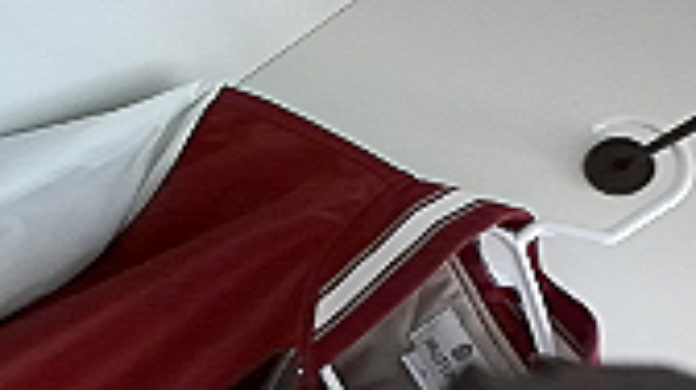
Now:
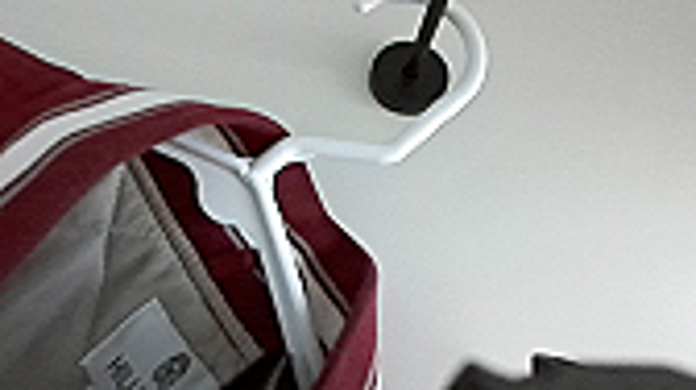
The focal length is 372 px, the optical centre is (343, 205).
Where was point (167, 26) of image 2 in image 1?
[433, 127]
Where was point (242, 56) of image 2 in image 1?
[487, 149]
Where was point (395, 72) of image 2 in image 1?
[607, 163]
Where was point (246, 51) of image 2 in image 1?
[490, 146]
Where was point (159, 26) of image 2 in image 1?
[427, 127]
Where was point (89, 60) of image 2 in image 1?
[383, 152]
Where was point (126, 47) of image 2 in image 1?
[406, 143]
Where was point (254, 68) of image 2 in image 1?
[496, 159]
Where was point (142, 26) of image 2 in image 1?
[416, 127]
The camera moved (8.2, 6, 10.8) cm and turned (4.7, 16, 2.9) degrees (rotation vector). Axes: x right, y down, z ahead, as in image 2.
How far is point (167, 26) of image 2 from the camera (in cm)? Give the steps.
In image 1: (433, 127)
Lens distortion: small
With the camera's turn undone = (433, 127) rotated by (-4.7, -16, -2.9) degrees = (324, 158)
Disparity in x = 324 - 167 = 157 px
Pixels from centre = 324 - 343 = -19 px
Depth = (focal length * move right - pixels from centre * move ahead) / disparity = (372 * 8.2 - (-19) * 10.8) / 157 = (3050.4 - (-205.2)) / 157 = 3255.6 / 157 = 20.7 cm
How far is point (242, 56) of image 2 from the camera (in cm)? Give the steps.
In image 1: (487, 149)
Lens distortion: small
With the camera's turn undone = (487, 149) rotated by (-4.7, -16, -2.9) degrees = (374, 178)
Disparity in x = 374 - 242 = 132 px
Pixels from centre = 374 - 343 = 31 px
Depth = (focal length * move right - pixels from centre * move ahead) / disparity = (372 * 8.2 - 31 * 10.8) / 132 = (3050.4 - 334.8) / 132 = 2715.6 / 132 = 20.6 cm
